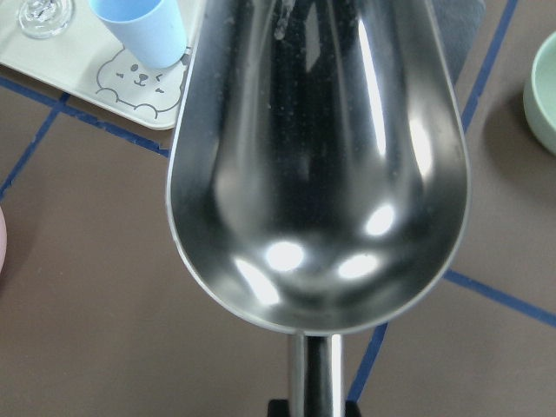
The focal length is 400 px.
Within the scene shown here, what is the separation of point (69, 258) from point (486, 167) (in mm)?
403

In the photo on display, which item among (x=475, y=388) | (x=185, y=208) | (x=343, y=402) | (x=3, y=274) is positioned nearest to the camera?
(x=343, y=402)

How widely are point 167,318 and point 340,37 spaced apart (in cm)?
28.4

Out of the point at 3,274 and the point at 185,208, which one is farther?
the point at 3,274

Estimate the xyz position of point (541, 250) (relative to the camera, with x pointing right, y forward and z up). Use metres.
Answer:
(0.230, 0.350, -0.038)

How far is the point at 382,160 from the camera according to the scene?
0.554ft

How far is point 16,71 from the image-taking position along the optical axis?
1.458ft

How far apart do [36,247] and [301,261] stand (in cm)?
33.0

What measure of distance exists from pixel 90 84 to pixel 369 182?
14.80 inches

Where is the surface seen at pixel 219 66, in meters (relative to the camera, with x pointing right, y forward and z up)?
(-0.026, 0.177, 0.062)

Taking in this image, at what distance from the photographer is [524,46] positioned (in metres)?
0.405

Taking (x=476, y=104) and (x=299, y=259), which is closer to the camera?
(x=299, y=259)

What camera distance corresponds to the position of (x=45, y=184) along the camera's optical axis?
1.327ft

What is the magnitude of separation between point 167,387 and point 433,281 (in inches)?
10.92

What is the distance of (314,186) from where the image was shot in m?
0.171

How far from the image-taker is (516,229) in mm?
357

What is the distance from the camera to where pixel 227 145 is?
175 mm

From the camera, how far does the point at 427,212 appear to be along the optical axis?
0.532ft

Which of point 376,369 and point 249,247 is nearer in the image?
point 249,247

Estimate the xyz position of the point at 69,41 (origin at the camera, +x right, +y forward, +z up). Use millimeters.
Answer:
(-235, 449, 186)

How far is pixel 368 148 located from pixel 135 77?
0.342 metres

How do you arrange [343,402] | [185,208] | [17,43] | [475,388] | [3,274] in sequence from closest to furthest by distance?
[343,402] → [185,208] → [475,388] → [3,274] → [17,43]

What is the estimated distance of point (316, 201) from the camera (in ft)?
0.557
